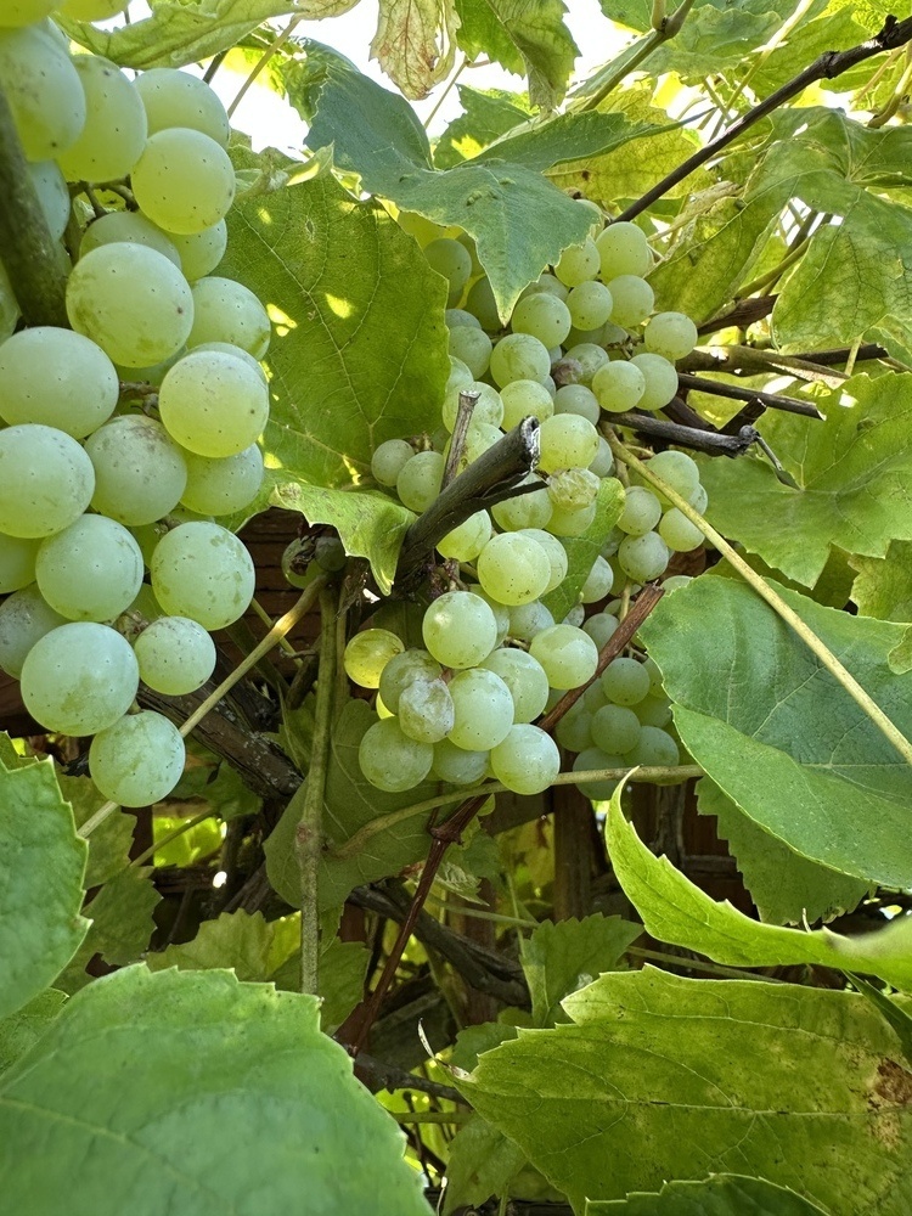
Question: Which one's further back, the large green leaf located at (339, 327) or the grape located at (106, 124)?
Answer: large green leaf

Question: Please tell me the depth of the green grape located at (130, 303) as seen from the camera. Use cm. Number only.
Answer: 18.9

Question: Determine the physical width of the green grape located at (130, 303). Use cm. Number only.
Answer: 1.8

